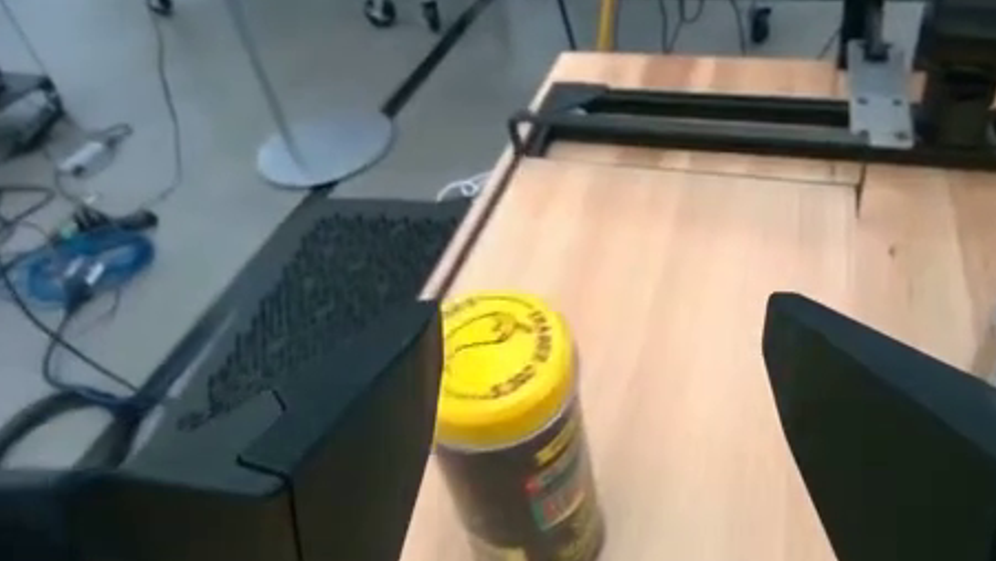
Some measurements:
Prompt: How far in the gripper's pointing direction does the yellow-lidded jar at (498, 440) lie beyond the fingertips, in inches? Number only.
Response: 2.2

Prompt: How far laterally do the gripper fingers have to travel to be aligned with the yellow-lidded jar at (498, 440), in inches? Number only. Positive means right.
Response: -0.9

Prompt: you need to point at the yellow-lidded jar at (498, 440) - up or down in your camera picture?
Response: down

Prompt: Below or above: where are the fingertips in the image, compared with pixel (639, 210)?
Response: below

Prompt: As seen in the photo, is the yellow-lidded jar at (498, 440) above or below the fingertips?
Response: below

